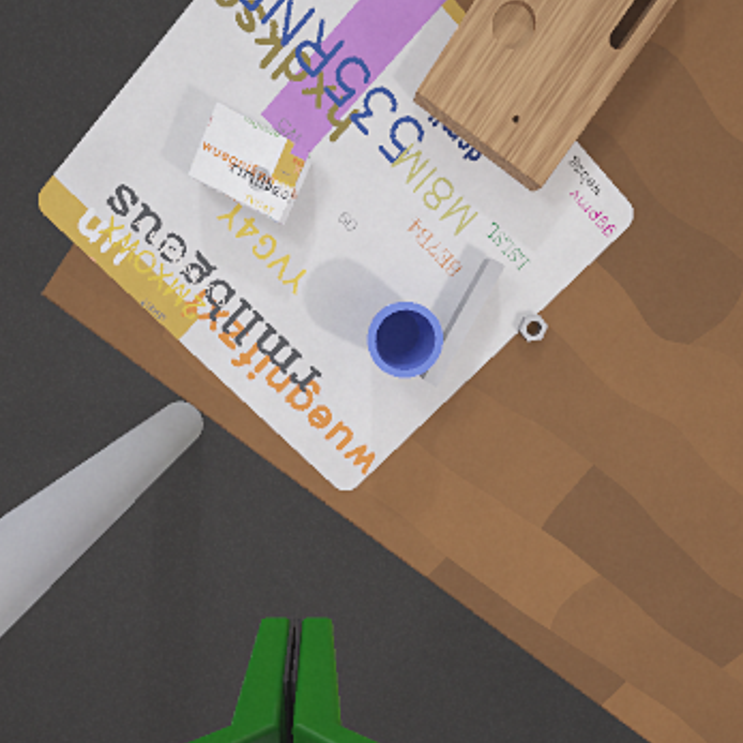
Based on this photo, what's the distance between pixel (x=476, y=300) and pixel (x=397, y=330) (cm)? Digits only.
5.7
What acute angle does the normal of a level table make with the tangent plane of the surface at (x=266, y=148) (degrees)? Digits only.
90
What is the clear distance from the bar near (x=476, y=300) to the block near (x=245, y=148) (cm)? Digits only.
13.0
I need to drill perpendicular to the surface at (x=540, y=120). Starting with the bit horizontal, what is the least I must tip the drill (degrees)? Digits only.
90
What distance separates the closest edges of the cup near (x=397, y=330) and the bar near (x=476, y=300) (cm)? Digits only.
0.7
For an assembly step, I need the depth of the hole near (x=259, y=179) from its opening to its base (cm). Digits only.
0.8
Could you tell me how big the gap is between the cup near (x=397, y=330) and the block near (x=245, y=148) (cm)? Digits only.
8.4
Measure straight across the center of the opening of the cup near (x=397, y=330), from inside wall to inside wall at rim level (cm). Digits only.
3.6
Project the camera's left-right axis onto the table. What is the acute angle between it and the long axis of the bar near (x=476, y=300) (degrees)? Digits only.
62
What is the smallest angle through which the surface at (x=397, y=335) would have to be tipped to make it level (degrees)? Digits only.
0
